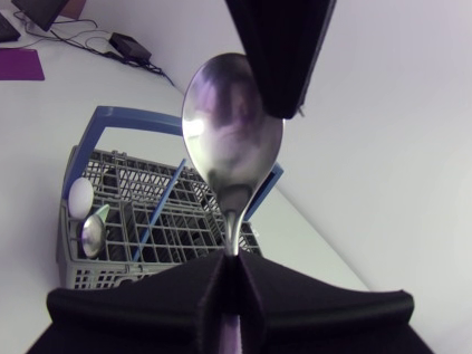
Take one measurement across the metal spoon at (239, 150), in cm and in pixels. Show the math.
Real span ≈ 4.0 cm
Edges: (194, 167), (281, 135)
Apparent span = √((281 - 194)² + (167 - 135)²) = 93 px
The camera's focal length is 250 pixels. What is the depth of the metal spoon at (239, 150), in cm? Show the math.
Distance = focal length · real span / apparent span = 250 · 4.0 / 93 = 10.8 cm
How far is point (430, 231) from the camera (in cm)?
56.5
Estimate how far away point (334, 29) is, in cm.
62.2
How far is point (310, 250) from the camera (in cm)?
63.1
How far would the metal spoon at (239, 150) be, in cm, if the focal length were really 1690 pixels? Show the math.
Distance = focal length · real span / apparent span = 1690 · 4.0 / 93 = 72.7 cm
